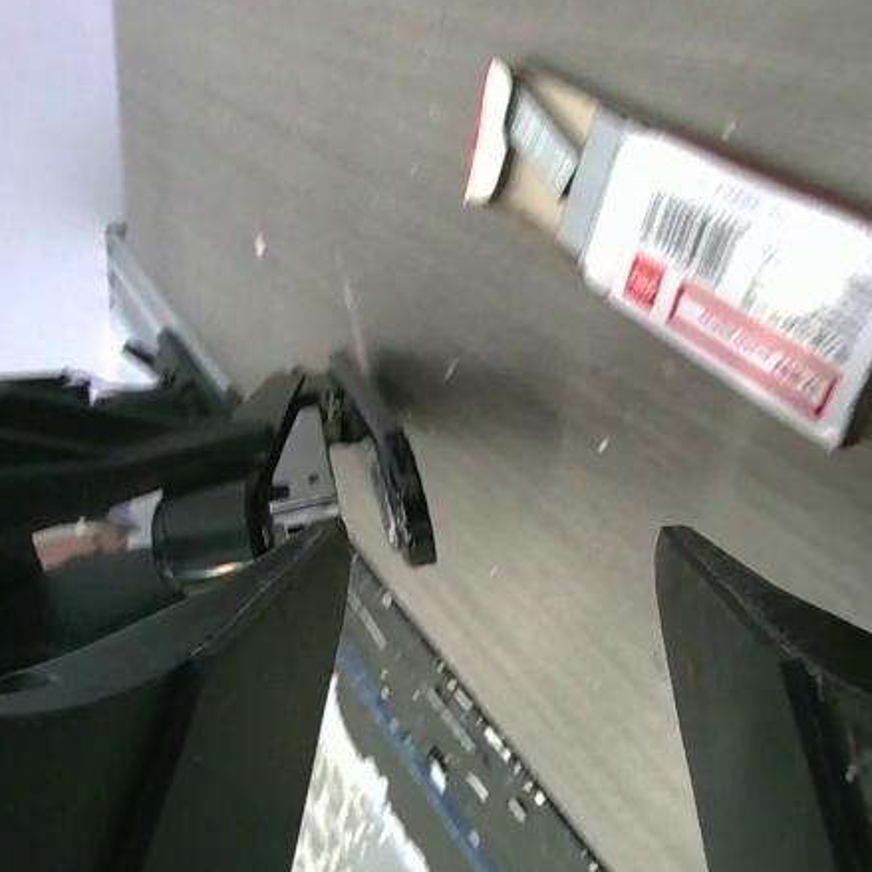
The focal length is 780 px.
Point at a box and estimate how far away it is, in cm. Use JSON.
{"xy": [797, 294], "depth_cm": 14.9}
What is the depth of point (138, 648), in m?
0.085
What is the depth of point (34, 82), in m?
0.615
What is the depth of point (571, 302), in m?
0.218
